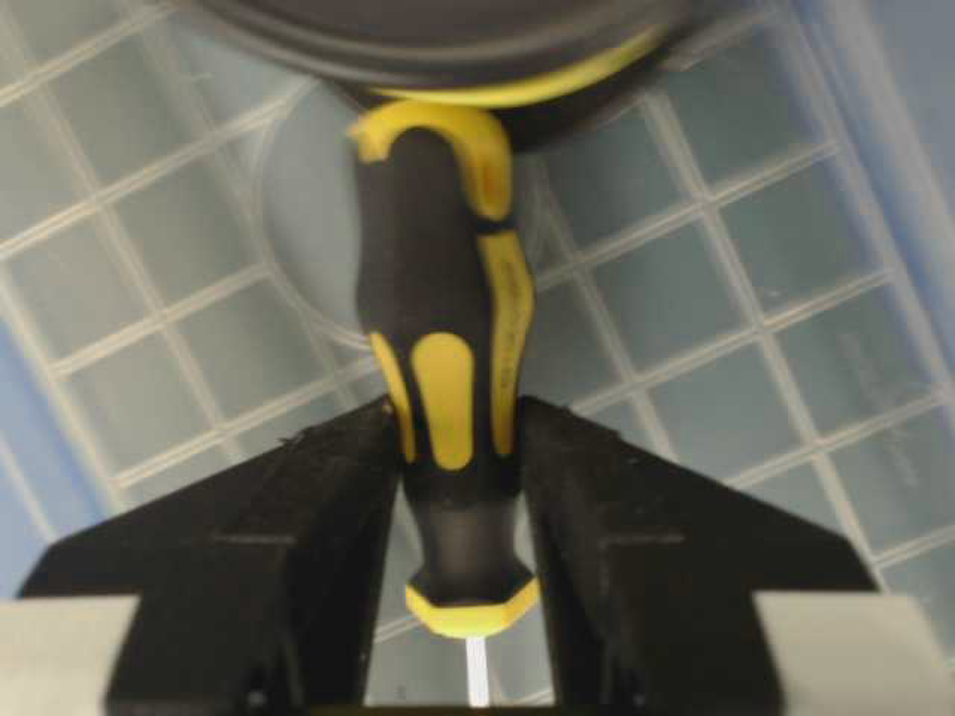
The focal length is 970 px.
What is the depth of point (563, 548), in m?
0.11
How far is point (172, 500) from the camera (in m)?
0.10
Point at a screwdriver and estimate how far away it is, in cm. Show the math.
Location: (445, 287)
Opposite edges: (438, 105), (457, 637)
Apparent span = √((457 - 438)² + (637 - 105)²) = 532 px
True span ≈ 7.5 cm
Depth = focal length × true span / apparent span = 970 × 7.5 / 532 = 13.7 cm
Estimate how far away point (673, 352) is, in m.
0.18
